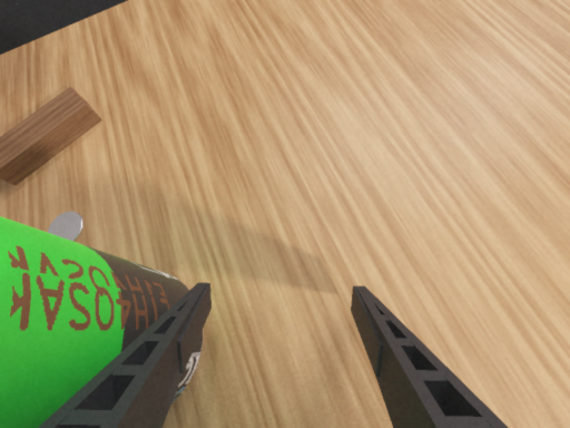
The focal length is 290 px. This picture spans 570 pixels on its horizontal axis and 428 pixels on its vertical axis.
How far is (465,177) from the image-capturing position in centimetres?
14.7

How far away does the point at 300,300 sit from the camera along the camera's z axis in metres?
0.136

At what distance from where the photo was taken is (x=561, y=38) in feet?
0.557

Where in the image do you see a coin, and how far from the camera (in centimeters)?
(68, 225), 17.0 centimeters

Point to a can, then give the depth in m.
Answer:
(69,318), 0.066 m

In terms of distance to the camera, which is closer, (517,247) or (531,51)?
(517,247)

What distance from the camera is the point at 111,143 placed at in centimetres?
19.2

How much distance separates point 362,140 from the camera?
0.538 ft

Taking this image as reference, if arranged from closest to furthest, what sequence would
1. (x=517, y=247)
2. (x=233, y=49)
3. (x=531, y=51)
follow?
(x=517, y=247)
(x=531, y=51)
(x=233, y=49)

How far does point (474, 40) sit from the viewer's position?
17.9cm

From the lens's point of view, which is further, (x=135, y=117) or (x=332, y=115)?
(x=135, y=117)

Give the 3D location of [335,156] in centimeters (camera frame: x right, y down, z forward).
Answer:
(2.9, -3.3, 16.3)

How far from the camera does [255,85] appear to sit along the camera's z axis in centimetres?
19.2

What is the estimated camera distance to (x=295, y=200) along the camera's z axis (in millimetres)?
156

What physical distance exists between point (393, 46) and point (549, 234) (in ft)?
0.460

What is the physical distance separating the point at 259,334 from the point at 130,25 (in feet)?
0.866

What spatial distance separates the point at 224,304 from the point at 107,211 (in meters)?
0.095

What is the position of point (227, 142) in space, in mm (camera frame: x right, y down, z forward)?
(-36, -45, 178)

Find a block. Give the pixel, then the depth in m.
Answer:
(45, 135), 0.183 m

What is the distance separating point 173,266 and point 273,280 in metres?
0.055
